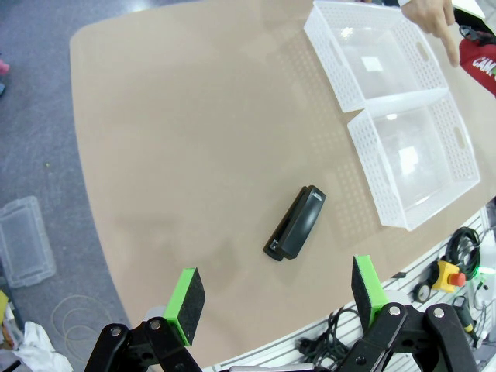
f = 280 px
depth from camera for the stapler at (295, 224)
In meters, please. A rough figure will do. Somewhere near 0.38 meters.
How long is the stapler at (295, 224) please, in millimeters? Approximately 120 millimeters.
